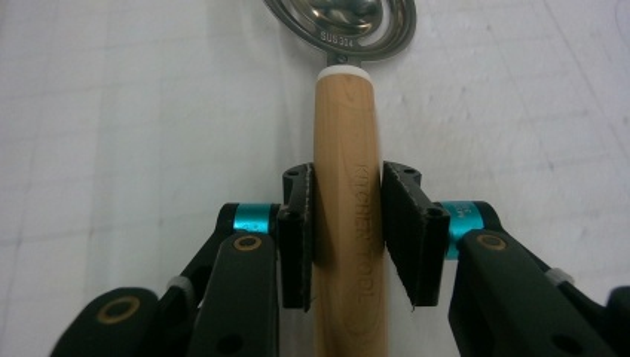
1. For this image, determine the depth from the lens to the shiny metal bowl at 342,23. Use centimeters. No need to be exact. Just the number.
13
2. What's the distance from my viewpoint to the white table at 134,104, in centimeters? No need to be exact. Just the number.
13
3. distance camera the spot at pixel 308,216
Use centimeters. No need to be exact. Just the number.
7
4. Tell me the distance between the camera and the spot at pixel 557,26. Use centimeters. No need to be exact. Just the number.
14
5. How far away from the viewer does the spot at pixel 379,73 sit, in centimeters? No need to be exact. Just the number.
13
